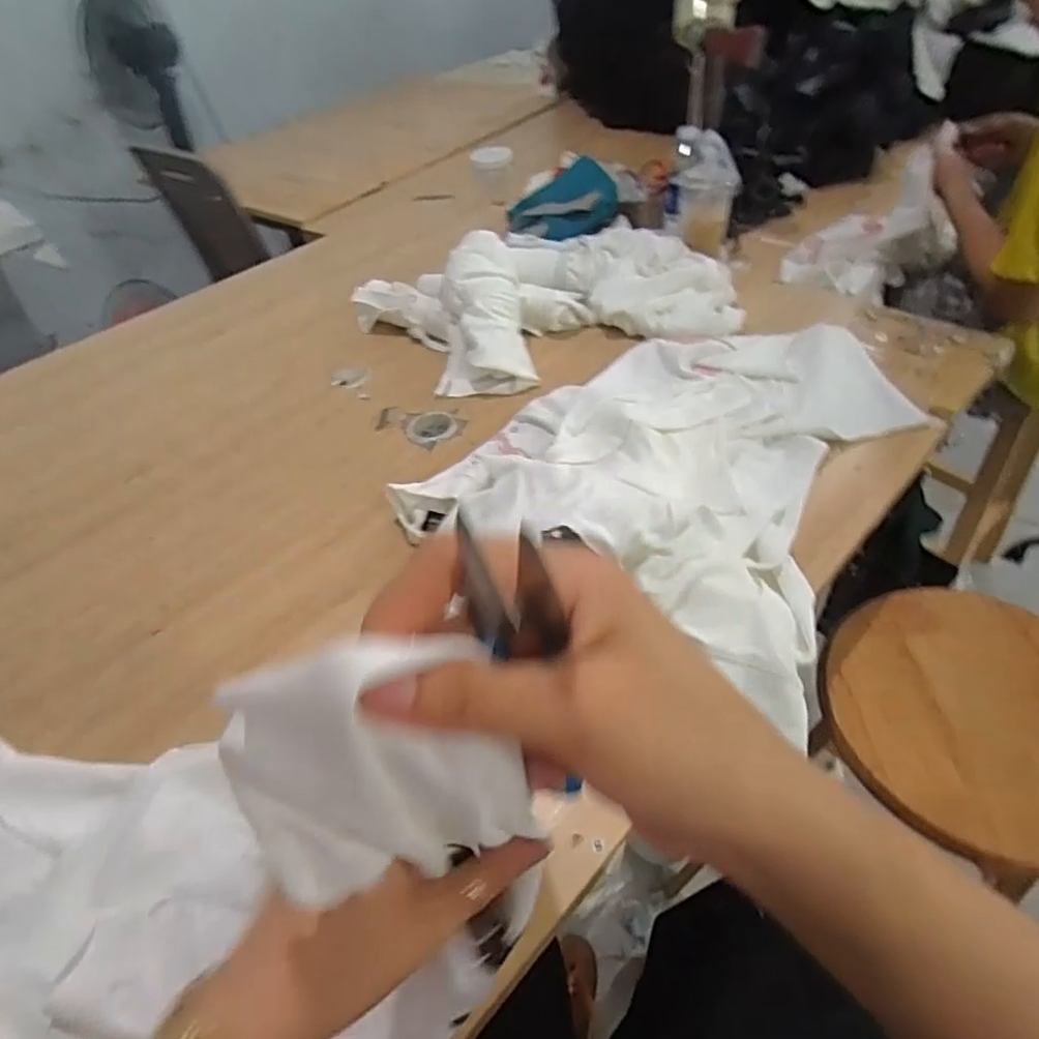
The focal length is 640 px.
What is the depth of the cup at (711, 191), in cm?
110.4
